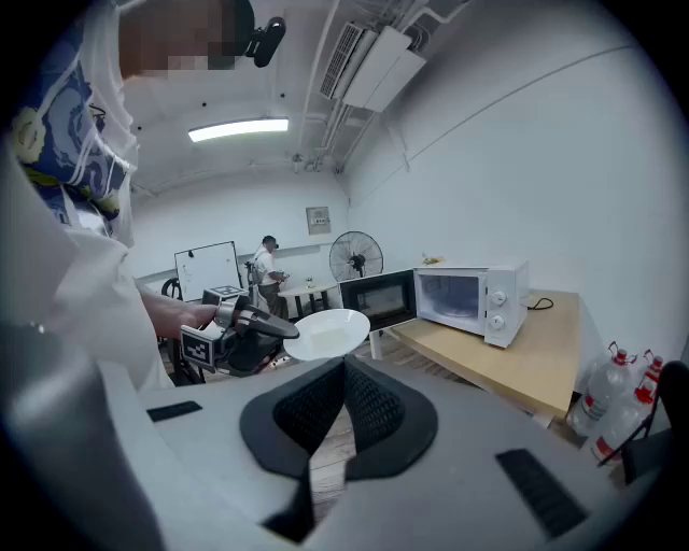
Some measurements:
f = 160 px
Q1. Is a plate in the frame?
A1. Yep.

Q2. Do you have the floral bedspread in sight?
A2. Nope.

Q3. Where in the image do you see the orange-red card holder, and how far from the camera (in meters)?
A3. I don't see the orange-red card holder anywhere in the frame.

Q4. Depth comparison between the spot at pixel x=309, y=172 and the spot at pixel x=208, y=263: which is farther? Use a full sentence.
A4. As for the spot at pixel x=309, y=172 and the spot at pixel x=208, y=263, the farther away is the spot at pixel x=309, y=172.

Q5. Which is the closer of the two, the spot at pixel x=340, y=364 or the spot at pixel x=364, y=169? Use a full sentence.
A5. When the spot at pixel x=340, y=364 and the spot at pixel x=364, y=169 are compared by distance to the camera, the closer is the spot at pixel x=340, y=364.

